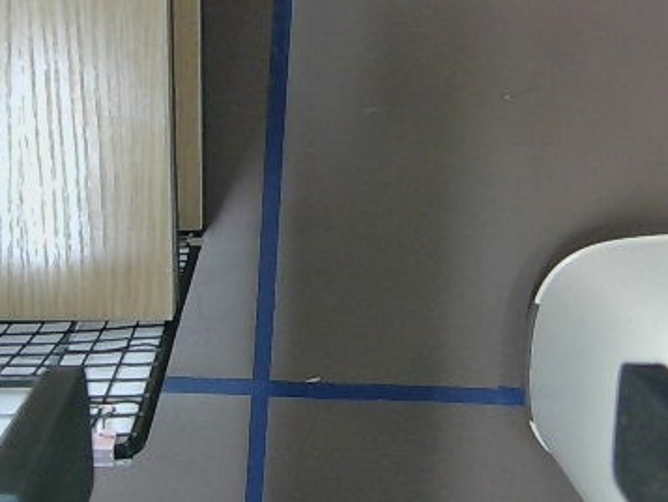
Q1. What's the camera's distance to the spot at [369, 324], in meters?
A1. About 0.496 m

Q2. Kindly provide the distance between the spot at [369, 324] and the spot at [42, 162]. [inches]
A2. About 8.3 in

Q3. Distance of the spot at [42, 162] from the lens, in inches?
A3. About 14.4 in

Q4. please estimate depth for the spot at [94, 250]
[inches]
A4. About 15.0 in

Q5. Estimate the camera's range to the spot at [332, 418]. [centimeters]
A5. About 50.6 cm

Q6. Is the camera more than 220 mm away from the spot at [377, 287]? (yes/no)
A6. Yes

